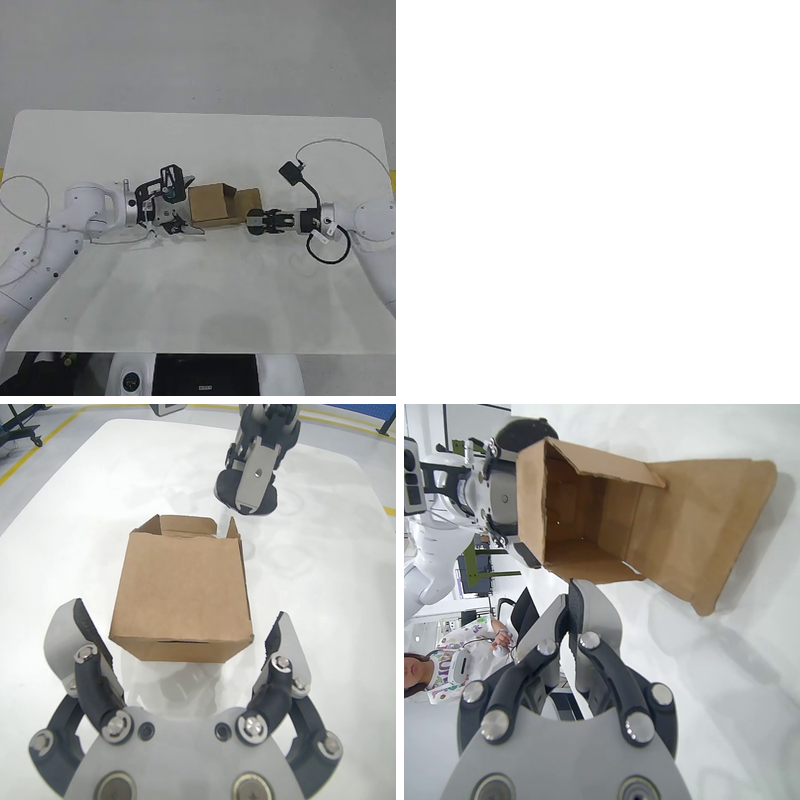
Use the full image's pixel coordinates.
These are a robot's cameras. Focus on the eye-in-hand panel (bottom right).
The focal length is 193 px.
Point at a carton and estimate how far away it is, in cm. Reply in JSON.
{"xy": [605, 520], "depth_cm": 18.5}
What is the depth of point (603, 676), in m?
0.075
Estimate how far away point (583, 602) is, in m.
0.097
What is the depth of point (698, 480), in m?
0.109
